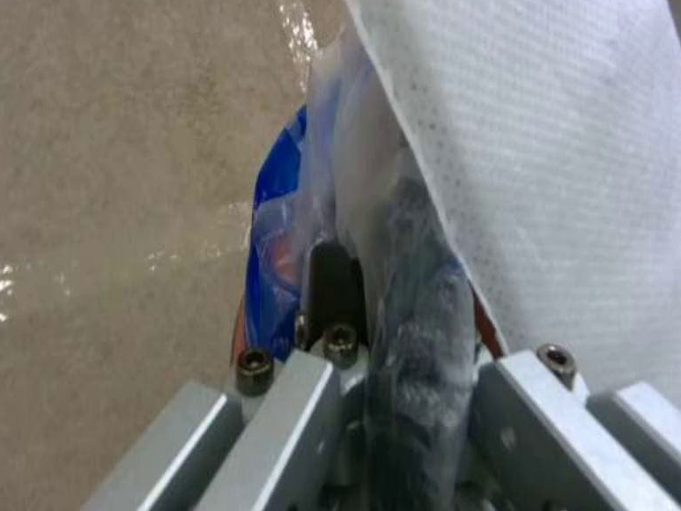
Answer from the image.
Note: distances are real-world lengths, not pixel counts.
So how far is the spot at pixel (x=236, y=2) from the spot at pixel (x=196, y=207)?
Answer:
231 millimetres
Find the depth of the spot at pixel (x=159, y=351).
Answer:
407 millimetres
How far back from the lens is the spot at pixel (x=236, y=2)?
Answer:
555 millimetres
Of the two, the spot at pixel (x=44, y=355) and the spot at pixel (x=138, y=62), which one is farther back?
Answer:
The spot at pixel (x=138, y=62)
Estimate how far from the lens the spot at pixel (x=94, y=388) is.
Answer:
378 millimetres
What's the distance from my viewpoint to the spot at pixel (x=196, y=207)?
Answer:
460 millimetres
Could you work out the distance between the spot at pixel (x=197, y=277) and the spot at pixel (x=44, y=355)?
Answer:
139 millimetres
